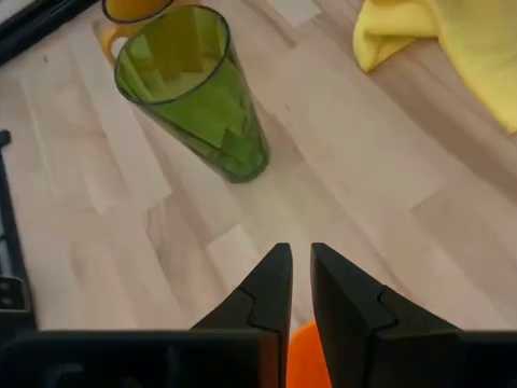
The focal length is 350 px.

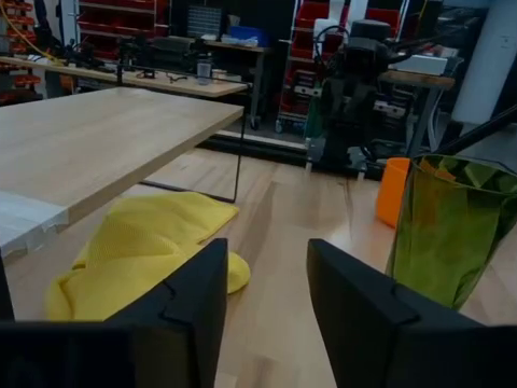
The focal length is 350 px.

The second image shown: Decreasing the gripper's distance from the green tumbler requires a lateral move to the right.
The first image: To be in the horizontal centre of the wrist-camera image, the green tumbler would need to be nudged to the right.
